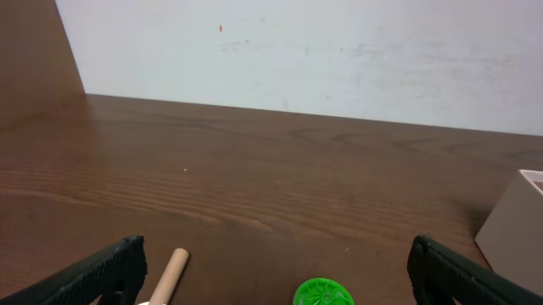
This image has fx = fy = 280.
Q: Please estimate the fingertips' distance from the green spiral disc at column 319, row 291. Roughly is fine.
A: 17 centimetres
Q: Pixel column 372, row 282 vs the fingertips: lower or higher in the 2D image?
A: lower
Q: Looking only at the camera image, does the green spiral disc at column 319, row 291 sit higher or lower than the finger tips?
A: lower
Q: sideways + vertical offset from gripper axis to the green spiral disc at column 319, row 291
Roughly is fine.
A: 4 centimetres right, 14 centimetres down
